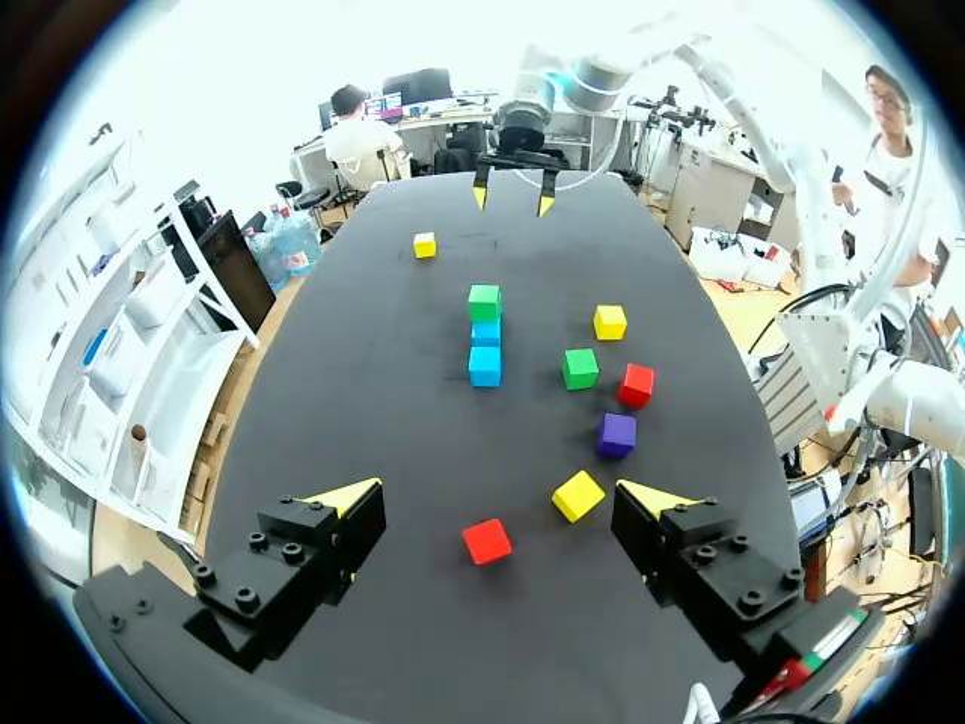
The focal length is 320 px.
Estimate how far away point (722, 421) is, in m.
0.29
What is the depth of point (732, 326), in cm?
139.4
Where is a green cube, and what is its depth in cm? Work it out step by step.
Pixel: (581, 370)
Endpoints: (578, 351), (582, 388)
Size in pixels = sqrt((582 - 578)**2 + (388 - 351)**2) = 37 px
Real size ~ 3.9 cm
Distance = focal length * real size / size in pixels = 320 * 3.9 / 37 = 33.7 cm
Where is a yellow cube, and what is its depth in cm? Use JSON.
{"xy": [578, 493], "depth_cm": 23.6}
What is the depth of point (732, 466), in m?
0.26
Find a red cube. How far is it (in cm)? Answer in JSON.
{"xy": [487, 542], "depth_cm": 21.7}
